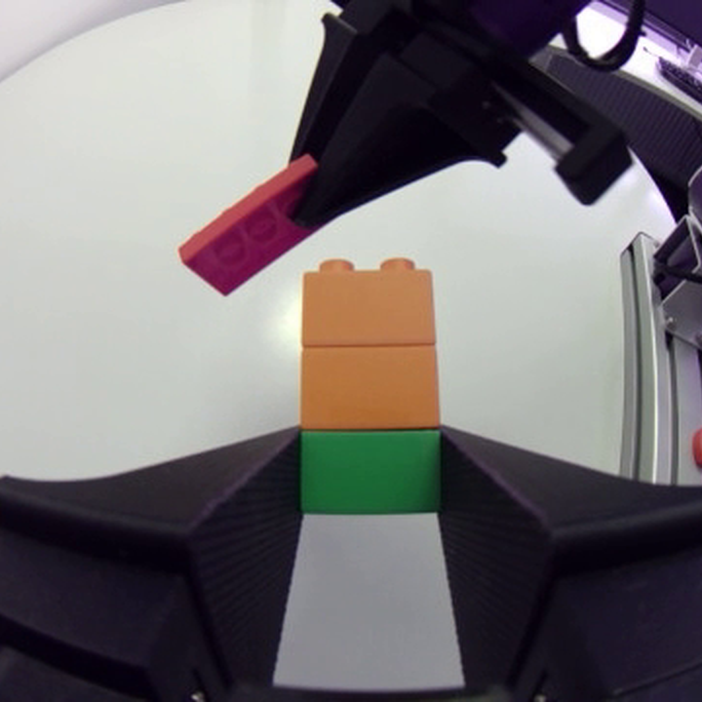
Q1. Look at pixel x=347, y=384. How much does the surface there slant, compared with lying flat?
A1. about 20°

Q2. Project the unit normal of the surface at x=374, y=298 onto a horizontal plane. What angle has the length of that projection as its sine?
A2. about 20°

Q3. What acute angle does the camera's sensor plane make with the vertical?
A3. about 60°

